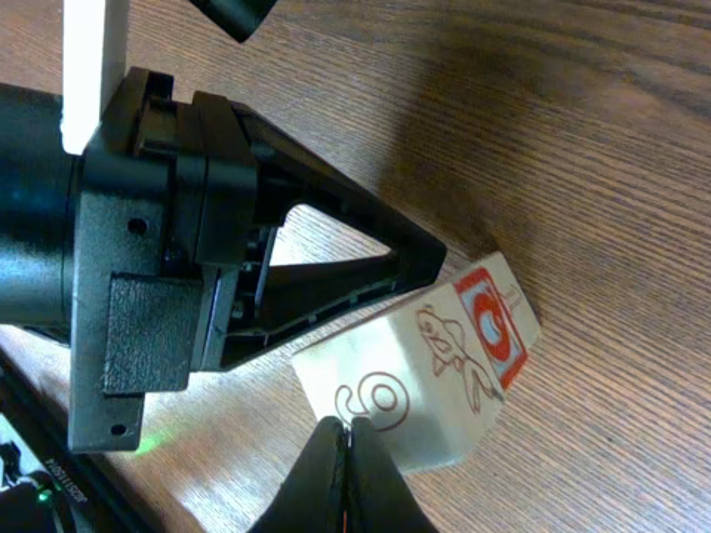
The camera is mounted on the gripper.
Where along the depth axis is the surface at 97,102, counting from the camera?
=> 9.2 cm
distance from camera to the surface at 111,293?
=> 8.3 cm
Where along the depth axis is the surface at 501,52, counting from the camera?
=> 15.8 cm
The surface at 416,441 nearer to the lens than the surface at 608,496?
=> yes
